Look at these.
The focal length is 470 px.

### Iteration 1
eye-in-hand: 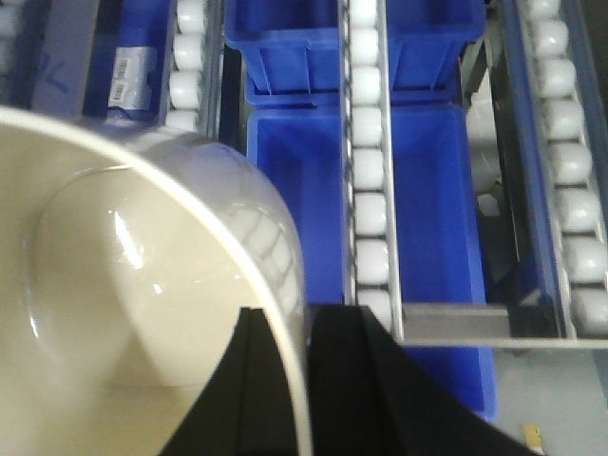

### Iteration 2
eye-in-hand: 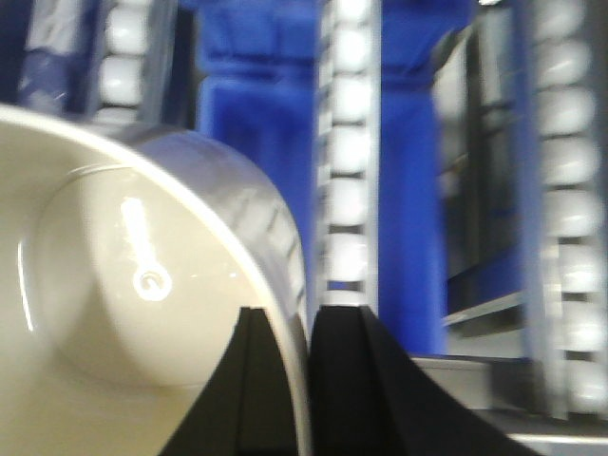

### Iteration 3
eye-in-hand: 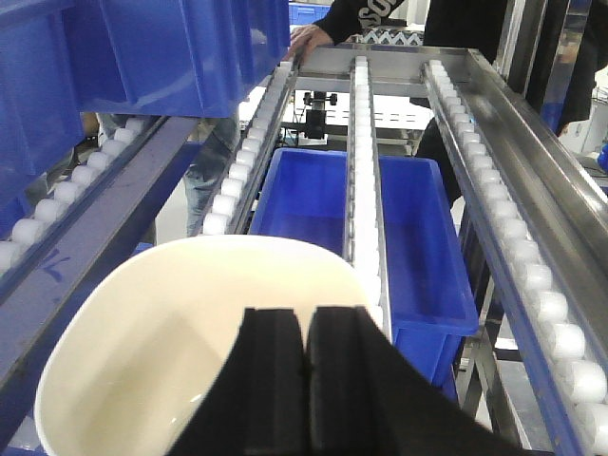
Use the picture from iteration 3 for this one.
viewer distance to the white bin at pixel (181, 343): 27 centimeters.
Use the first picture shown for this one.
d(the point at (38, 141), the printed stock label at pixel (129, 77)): 95 centimeters.
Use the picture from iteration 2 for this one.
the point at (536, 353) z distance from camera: 31 centimeters.
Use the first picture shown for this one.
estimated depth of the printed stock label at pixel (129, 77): 100 centimeters.
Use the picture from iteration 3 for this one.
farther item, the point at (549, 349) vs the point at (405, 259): The point at (405, 259).
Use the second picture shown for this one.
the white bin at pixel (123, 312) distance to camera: 17 centimeters.
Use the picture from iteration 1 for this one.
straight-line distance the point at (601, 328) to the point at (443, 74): 52 centimeters.
